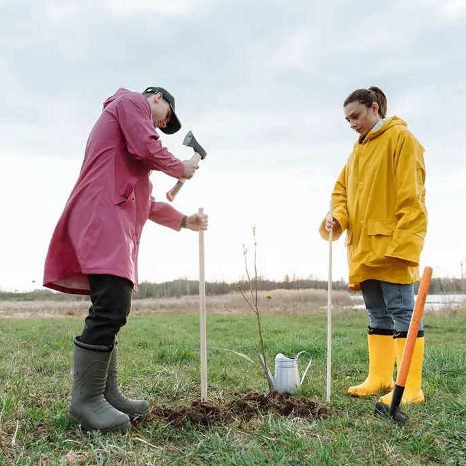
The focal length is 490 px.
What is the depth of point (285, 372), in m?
3.402
